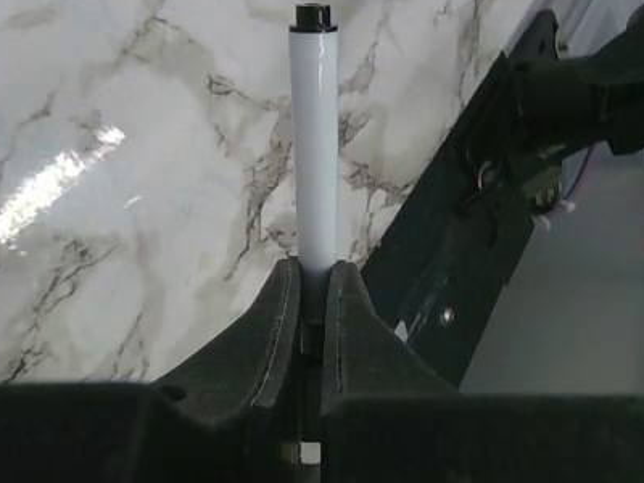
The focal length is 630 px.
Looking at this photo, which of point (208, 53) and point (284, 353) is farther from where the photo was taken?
point (208, 53)

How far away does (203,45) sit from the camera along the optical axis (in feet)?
0.831

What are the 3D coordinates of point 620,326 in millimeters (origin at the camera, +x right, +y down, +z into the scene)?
(309, 87, 644)

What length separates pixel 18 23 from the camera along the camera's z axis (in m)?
0.200

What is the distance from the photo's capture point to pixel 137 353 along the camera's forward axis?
0.236 meters

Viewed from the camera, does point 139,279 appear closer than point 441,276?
Yes

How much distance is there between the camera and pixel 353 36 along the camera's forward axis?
12.74 inches

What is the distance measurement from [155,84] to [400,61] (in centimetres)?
16.6

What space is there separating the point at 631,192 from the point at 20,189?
2.117 feet

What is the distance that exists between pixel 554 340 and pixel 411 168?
23.9cm

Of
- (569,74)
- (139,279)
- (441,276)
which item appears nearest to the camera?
(139,279)

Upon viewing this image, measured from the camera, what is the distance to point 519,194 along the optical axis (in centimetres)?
45.8

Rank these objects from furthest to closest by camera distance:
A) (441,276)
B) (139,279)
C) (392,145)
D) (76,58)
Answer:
(441,276) → (392,145) → (139,279) → (76,58)

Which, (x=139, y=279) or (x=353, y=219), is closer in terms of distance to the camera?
(x=139, y=279)

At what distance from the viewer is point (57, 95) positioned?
210 millimetres

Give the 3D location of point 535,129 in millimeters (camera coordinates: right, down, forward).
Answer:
(152, -80, 439)

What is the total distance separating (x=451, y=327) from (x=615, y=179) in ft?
1.140

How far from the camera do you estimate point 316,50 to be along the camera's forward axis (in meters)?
0.121

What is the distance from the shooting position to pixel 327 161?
0.132 m

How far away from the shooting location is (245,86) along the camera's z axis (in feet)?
0.886

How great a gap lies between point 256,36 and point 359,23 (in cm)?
7.6

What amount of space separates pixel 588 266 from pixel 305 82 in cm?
52.1

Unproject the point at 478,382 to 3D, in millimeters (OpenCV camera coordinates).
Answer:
(104, 93, 422)
